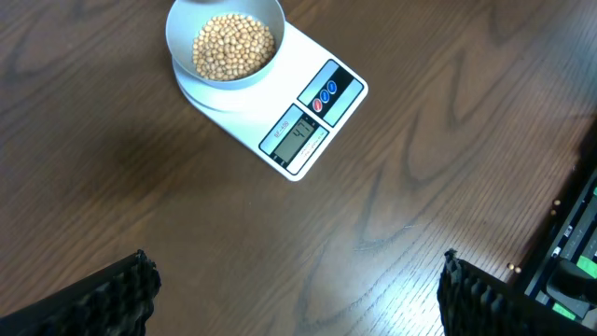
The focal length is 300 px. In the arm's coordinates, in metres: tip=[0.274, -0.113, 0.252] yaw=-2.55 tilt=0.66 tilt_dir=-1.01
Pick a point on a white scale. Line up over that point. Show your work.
White scale: at (284, 115)
Going straight down, the gripper lands at: (294, 243)
Offset right in the picture ≈ -0.013 m
Offset up in the picture ≈ 0.146 m
Picture right, in the arm's axes = (cos(yaw), sin(yaw)) = (cos(-2.55), sin(-2.55)) = (-0.830, -0.558)
Picture up, in the arm's axes = (-sin(yaw), cos(yaw)) = (0.558, -0.830)
Move = offset right × picture right + offset up × picture up = -0.013 × (-0.830, -0.558) + 0.146 × (0.558, -0.830) = (0.092, -0.114) m
Goal = tip + move = (0.274, -0.113) + (0.092, -0.114) = (0.366, -0.227) m
Length of the move = √(0.092² + (-0.114)²) = 0.146 m
Already lined up (within 0.02 m)? 0.146 ≥ 0.02, so no
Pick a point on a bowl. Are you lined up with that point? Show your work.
Bowl: at (187, 18)
Going straight down, the gripper lands at: (294, 243)
Offset right in the picture ≈ -0.117 m
Offset up in the picture ≈ 0.235 m
Picture right, in the arm's axes = (cos(yaw), sin(yaw)) = (cos(-2.55), sin(-2.55)) = (-0.830, -0.558)
Picture up, in the arm's axes = (-sin(yaw), cos(yaw)) = (0.558, -0.830)
Move = offset right × picture right + offset up × picture up = -0.117 × (-0.830, -0.558) + 0.235 × (0.558, -0.830) = (0.228, -0.130) m
Goal = tip + move = (0.274, -0.113) + (0.228, -0.130) = (0.502, -0.243) m
Length of the move = √(0.228² + (-0.130)²) = 0.262 m
Lined up (within 0.02 m)? 0.262 ≥ 0.02, so no
